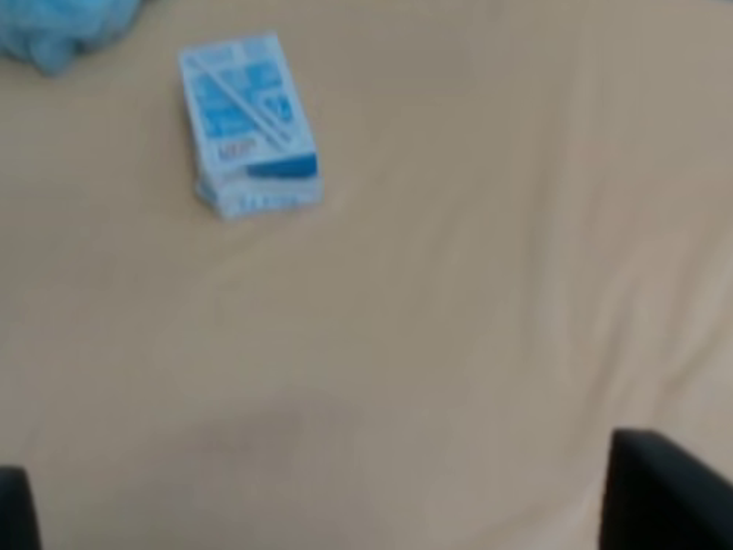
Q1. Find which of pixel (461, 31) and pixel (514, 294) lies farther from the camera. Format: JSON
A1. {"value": "pixel (461, 31)"}

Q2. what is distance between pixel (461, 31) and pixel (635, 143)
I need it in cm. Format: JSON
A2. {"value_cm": 14.2}

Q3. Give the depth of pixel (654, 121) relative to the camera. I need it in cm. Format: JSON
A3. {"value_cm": 53.9}

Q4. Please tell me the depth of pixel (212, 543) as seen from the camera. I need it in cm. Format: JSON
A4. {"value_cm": 39.0}

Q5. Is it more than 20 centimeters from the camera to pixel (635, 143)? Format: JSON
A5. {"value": true}

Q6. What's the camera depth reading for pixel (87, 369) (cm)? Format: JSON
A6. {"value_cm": 44.8}

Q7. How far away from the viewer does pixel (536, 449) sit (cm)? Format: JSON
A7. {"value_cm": 41.1}

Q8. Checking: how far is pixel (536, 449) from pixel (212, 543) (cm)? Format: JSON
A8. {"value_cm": 15.1}

